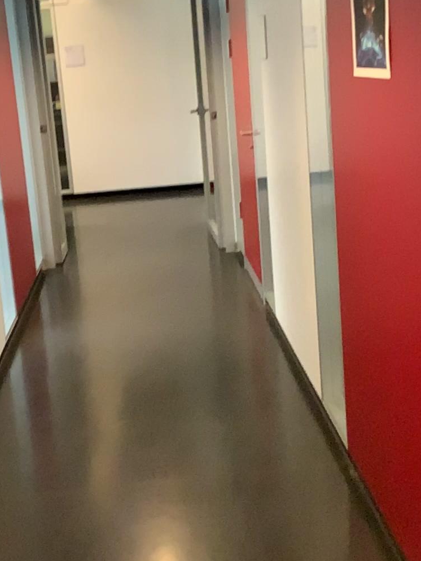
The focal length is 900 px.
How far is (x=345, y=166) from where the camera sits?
2803 mm

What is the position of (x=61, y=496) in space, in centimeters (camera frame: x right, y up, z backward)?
(-55, -79, -336)

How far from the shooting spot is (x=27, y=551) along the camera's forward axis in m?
3.00

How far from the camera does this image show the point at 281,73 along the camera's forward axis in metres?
4.18

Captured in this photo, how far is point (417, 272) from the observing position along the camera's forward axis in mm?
2247

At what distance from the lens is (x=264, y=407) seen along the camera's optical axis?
402cm

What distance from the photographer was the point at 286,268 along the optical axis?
4.42 metres

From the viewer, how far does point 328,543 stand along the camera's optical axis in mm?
2922

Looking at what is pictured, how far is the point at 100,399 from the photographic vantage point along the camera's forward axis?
13.9 feet

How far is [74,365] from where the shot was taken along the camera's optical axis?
469 centimetres
